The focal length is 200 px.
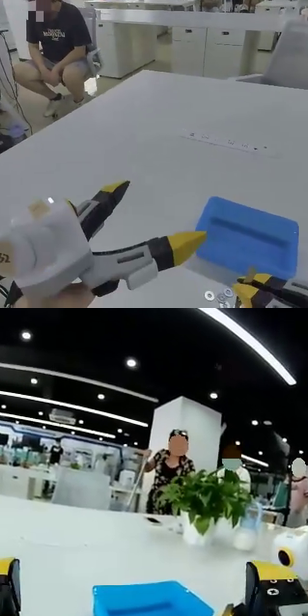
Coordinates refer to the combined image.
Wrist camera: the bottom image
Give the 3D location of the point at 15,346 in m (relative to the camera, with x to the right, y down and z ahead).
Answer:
(-2.078, -1.819, 2.230)

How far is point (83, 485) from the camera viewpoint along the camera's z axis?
1.664 metres

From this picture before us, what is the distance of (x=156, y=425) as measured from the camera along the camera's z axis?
12.307 feet

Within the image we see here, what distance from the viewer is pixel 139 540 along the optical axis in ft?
2.417

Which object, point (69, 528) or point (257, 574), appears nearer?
point (257, 574)

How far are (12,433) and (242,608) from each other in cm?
572.1

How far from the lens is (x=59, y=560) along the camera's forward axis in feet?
1.407

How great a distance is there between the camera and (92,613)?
265mm

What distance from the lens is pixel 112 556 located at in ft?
1.766

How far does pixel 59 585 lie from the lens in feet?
1.056

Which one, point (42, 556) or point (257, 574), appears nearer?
point (257, 574)

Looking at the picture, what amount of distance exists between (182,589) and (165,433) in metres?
3.167

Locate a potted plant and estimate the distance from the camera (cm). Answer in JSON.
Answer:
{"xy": [206, 497], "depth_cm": 71.3}

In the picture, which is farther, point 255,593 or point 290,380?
point 290,380

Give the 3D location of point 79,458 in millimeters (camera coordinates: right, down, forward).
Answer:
(-1836, -96, 4820)

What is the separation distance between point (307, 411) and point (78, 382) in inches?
174.92

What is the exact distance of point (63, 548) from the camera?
0.512 metres

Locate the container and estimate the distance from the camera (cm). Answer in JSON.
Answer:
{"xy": [147, 613], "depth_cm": 29.4}

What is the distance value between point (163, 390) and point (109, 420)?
1.844 meters
